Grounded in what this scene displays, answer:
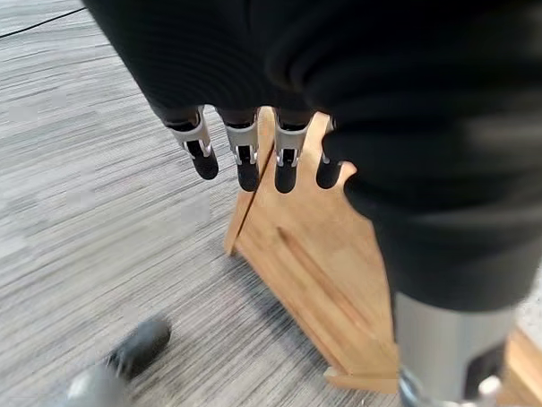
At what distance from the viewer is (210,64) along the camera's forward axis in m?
0.075

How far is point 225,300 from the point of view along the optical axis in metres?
0.589

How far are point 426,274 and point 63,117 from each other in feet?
2.939

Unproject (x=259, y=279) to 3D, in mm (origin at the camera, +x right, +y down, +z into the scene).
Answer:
(-27, 175, 629)

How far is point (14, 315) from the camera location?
1.624 feet

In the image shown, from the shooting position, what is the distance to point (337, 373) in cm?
55.1

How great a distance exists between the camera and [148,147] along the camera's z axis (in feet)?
2.439

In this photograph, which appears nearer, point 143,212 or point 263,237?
point 263,237

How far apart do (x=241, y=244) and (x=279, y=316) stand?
0.181 metres

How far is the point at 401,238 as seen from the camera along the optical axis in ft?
0.211

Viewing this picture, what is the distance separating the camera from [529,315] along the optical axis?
0.730ft

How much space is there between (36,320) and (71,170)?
1.096 ft

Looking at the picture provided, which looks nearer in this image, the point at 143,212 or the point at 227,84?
the point at 227,84

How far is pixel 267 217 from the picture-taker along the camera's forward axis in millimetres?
466

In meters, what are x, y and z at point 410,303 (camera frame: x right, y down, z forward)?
(0.038, 0.027, 0.074)

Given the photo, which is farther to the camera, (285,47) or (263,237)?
(263,237)

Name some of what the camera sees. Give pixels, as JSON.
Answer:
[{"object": "wooden cabinet", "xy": [320, 261]}]

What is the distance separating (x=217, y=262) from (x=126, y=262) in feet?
0.615
